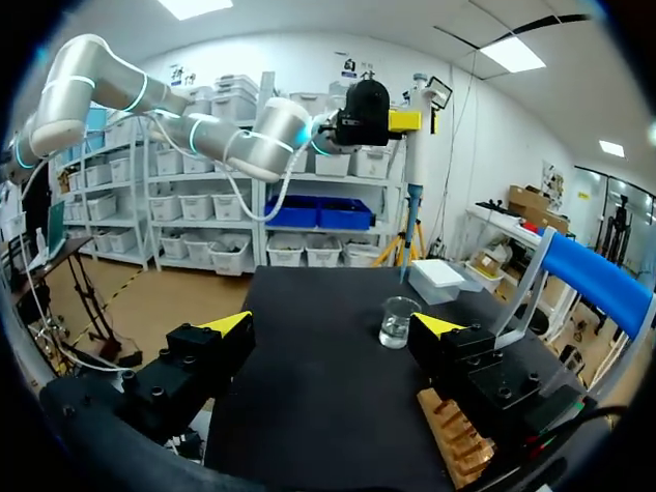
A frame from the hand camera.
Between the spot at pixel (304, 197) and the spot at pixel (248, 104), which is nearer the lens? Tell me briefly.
It looks like the spot at pixel (248, 104) is nearer.
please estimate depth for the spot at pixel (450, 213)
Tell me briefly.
243 centimeters, roughly.
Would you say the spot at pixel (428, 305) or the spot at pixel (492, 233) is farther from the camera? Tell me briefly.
I think the spot at pixel (492, 233).
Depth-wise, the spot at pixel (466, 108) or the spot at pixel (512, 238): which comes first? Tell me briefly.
The spot at pixel (466, 108) is closest.
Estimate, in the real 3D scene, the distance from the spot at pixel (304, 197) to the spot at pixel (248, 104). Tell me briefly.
I'd say 107 centimeters.
